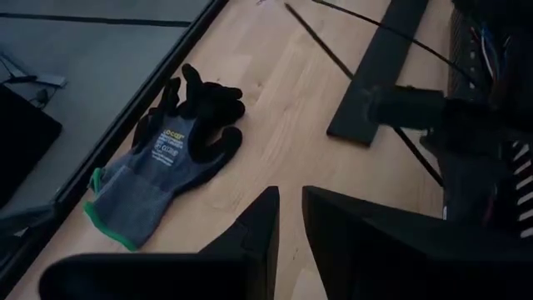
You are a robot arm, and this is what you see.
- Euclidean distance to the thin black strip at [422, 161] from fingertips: 8.5 in
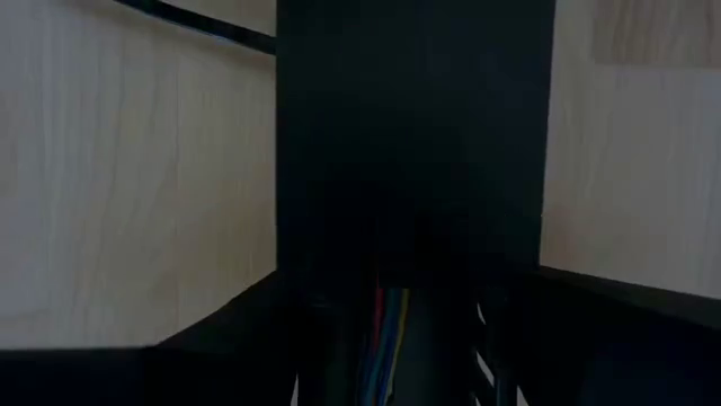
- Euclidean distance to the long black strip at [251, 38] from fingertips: 3.4 in
